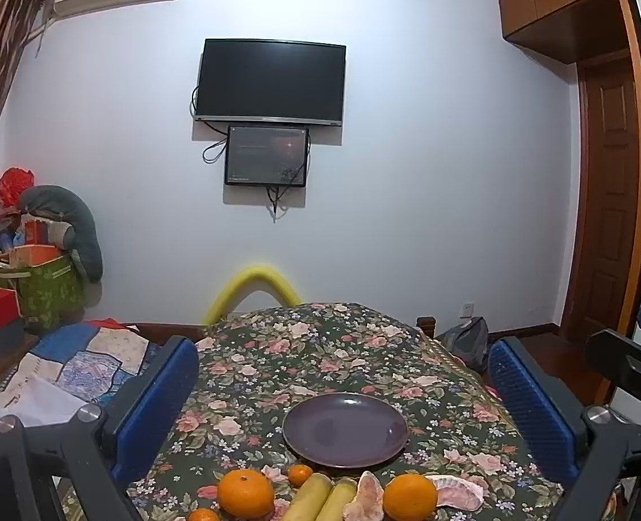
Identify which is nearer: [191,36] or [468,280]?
[191,36]

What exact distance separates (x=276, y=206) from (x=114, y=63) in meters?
1.239

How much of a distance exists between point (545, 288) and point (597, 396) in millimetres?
1147

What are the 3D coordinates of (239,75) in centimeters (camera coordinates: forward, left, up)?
(149.7, 40.9, 88.9)

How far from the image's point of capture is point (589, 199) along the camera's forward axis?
5.952 feet

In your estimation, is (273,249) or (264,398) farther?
(273,249)

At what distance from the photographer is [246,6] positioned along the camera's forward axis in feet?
4.839

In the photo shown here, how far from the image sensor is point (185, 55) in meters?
1.491

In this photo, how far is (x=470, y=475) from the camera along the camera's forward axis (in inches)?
15.26

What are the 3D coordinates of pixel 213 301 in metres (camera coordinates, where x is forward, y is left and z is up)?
(1.767, 0.563, -0.217)

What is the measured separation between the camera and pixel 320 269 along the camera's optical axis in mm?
1826

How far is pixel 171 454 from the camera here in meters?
0.426

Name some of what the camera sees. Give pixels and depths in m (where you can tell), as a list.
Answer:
- purple plate (346, 430): 0.512 m
- floral-cloth table (321, 356): 0.828 m
- yellow foam arch (255, 275): 1.746 m
- green bag (42, 288)
- cluttered bed (59, 373): 0.767 m

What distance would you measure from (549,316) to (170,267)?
101.03 inches

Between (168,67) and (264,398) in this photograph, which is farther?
(168,67)

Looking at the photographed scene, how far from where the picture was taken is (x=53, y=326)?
48.80 inches

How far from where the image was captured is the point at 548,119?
1861 mm

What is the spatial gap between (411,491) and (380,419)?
0.721ft
